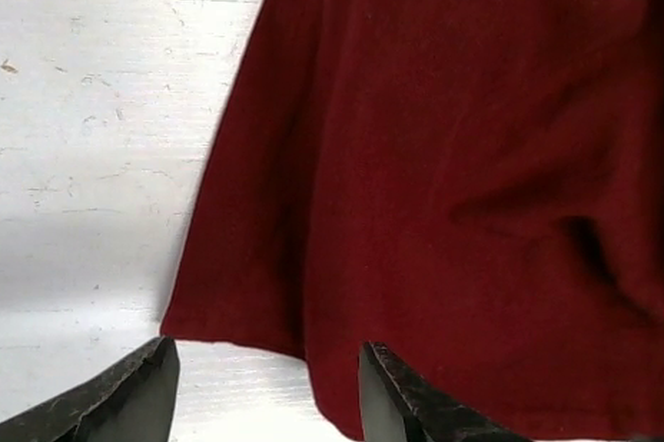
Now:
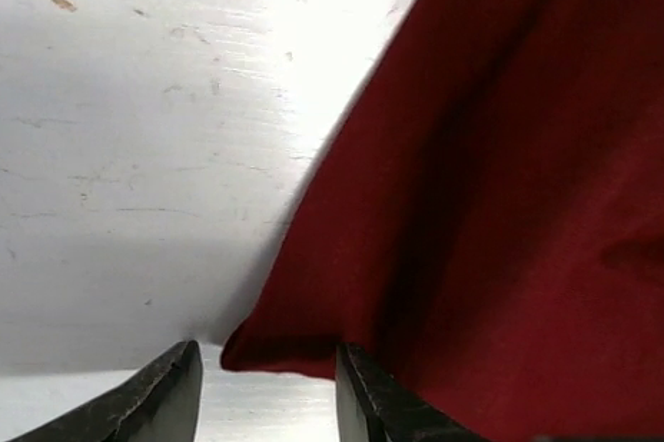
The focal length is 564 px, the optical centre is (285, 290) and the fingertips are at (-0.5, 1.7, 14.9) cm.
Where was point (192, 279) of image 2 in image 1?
[126, 264]
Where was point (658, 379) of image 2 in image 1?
[527, 315]
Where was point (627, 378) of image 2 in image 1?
[500, 317]
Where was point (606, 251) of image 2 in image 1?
[449, 211]
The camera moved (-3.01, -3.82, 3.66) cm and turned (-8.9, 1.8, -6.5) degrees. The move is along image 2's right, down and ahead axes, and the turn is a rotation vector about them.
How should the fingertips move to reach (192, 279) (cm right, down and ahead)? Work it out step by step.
In image 1: (126, 264)
Lens distortion: small
Corrected for the turn = (126, 264) rotated by (8.9, -1.8, 6.5) degrees = (112, 155)
Shift in y = 155 − 279 = -124 px
Pixels from centre = 155 − 290 = -135 px
Depth = (focal length × move down − pixels from centre × move ahead) / shift = (564 × (-3.82) − (-135) × 3.66) / (-124) = (-2154.48 − (-494.1)) / (-124) = -1660.38 / (-124) = 13.4 cm
Right of the camera = (x − centre x) × depth / focal length = (192 − 285) × 13.4 / 564 = -2.2 cm
Down from the camera = (y − centre y) × depth / focal length = (279 − 290) × 13.4 / 564 = -0.3 cm
Offset = (right, down, depth) − fingertips = (-2.2, -0.3, 13.4) − (-0.5, 1.7, 14.9) = (-1.7, -2.0, -1.5) cm
Between the fingers? no
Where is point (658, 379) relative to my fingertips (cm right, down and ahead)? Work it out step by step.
In image 1: (527, 315)
Lens distortion: small
Corrected for the turn = (527, 315) rotated by (8.9, -1.8, 6.5) degrees = (507, 254)
Shift in x = 507 − 658 = -151 px
Pixels from centre = 507 − 285 = 222 px
Depth = (focal length × move right − pixels from centre × move ahead) / shift = (564 × (-3.01) − 222 × 3.66) / (-151) = (-1697.64 − 812.52) / (-151) = -2510.16 / (-151) = 16.6 cm
Right of the camera ≈ 11.2 cm
Down from the camera ≈ 2.7 cm
Offset = (right, down, depth) − fingertips = (11.2, 2.7, 16.6) − (-0.5, 1.7, 14.9) = (11.7, 1.0, 1.7) cm
Between the fingers? no
